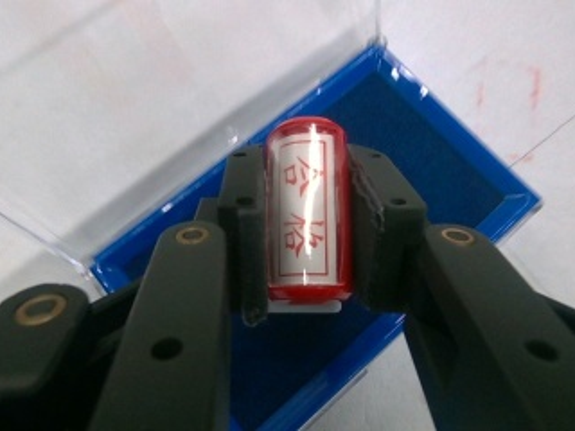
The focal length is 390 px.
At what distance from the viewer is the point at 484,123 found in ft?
0.526

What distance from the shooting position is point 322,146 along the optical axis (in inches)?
4.01

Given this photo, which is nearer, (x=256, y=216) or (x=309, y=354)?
(x=256, y=216)

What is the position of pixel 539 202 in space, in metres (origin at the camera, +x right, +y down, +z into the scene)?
(0.086, -0.005, 0.135)

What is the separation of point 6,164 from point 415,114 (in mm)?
158

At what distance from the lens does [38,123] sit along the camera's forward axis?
15.3cm

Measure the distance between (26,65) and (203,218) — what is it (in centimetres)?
13.0

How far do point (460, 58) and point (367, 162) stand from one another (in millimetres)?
99

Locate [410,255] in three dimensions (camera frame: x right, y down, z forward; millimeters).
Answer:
(27, 9, 85)

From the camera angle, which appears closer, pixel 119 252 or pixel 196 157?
pixel 119 252

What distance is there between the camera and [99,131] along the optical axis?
15.3 centimetres

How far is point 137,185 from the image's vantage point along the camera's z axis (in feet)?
0.487

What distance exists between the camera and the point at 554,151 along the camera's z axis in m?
0.158

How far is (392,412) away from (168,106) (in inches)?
5.57

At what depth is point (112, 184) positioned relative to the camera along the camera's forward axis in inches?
5.84

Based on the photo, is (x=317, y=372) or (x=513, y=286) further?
(x=317, y=372)

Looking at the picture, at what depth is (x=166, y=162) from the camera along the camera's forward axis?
0.151 meters
